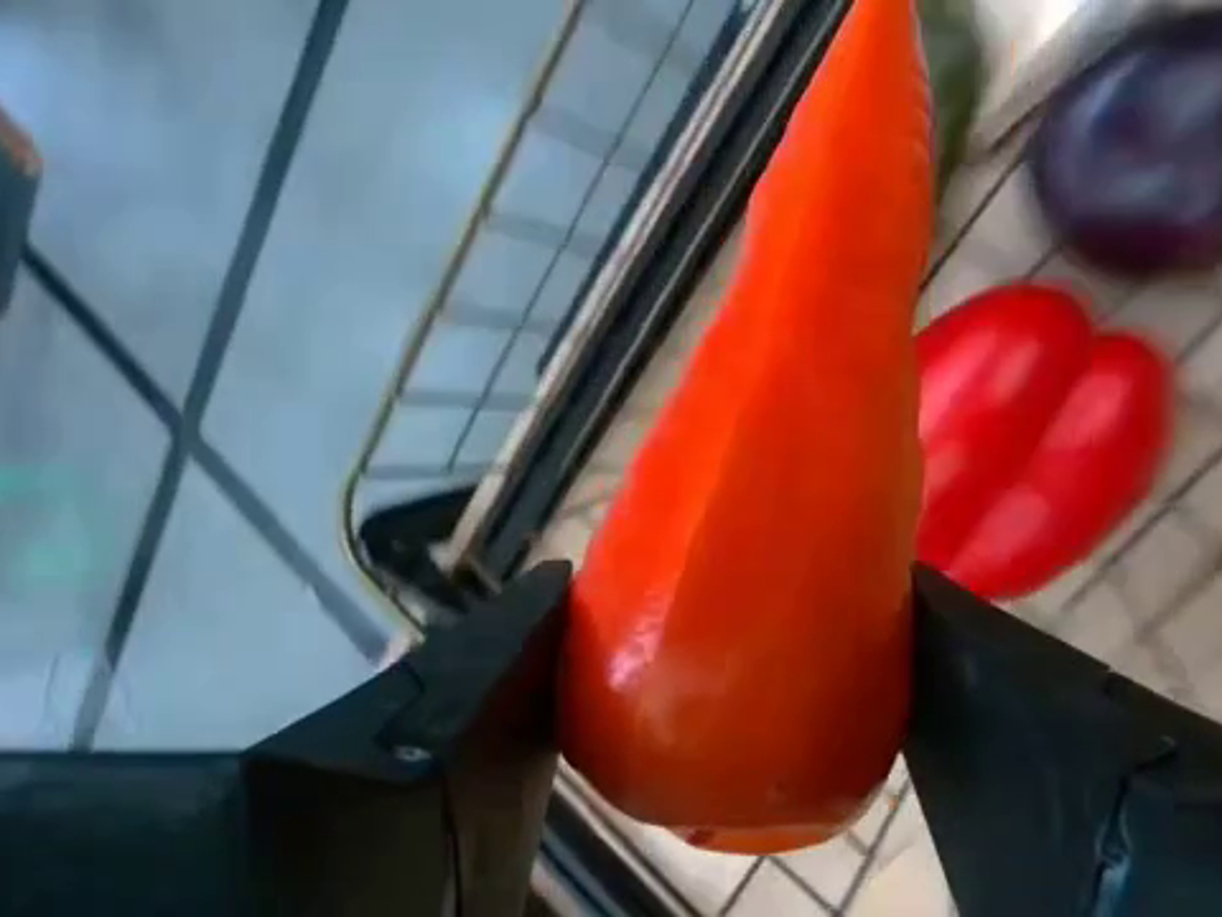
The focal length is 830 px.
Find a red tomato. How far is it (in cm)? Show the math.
Location: (1047, 403)
Opposite edges: (1042, 286), (1046, 581)
Size in the image = √((1046 − 1042)² + (581 − 286)²) = 295 px
True size ≈ 7.7 cm
Depth = focal length × true size ÷ size in the image = 830 × 7.7 ÷ 295 = 21.7 cm
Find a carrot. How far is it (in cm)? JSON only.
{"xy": [737, 640], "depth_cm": 8.1}
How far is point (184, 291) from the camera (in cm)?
176.8
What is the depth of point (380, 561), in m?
0.369
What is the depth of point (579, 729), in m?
0.085
